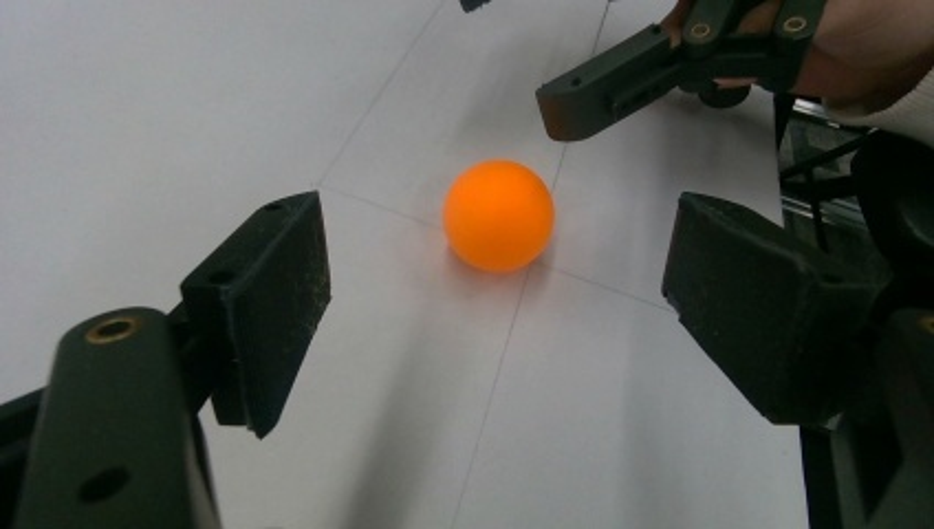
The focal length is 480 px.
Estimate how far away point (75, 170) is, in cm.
18.1
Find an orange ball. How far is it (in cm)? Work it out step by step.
Pixel: (496, 203)
Opposite edges: (443, 217), (554, 217)
Size in the image = 554 - 443 = 111 px
True size ≈ 3.8 cm
Distance from the camera = focal length × true size / size in the image = 480 × 3.8 / 111 = 16.4 cm
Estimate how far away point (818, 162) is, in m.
1.131
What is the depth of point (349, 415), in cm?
15.0
